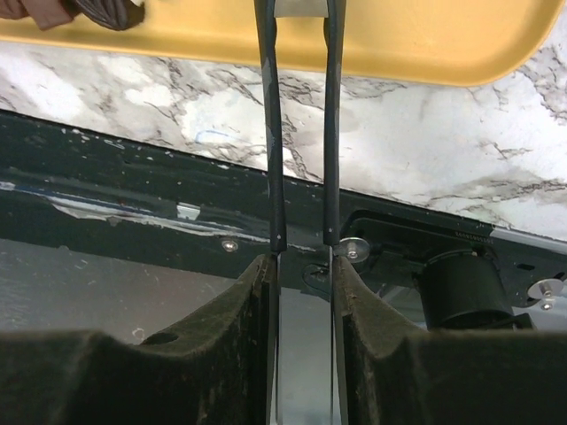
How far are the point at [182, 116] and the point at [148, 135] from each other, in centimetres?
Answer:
2.8 centimetres
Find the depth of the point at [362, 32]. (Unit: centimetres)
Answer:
18.9 centimetres
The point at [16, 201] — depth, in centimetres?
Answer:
29.5 centimetres
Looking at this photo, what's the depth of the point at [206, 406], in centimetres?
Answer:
5.7 centimetres
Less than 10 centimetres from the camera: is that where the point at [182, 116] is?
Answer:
no
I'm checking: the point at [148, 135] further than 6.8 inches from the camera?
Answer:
yes
